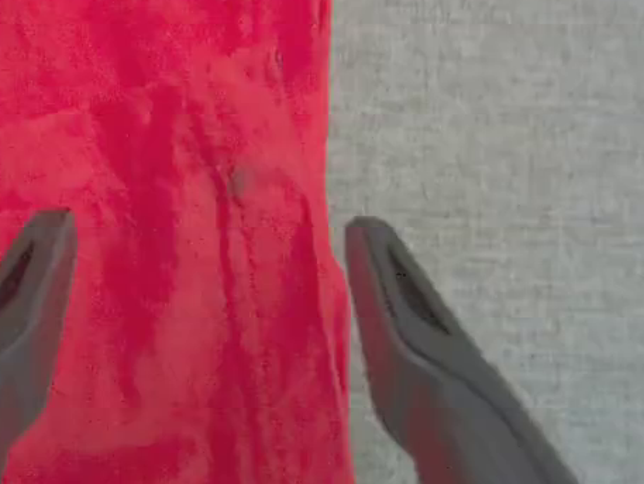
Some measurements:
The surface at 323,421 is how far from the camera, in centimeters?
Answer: It's 13.4 centimeters away.
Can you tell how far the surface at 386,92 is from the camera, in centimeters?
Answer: About 14.2 centimeters from the camera.
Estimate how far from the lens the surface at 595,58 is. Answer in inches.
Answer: Depth: 6.0 inches.
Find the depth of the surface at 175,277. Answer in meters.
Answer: 0.130 meters from the camera.
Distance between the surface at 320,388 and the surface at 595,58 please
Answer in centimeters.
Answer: roughly 8.7 centimeters
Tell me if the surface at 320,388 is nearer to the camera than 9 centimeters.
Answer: No
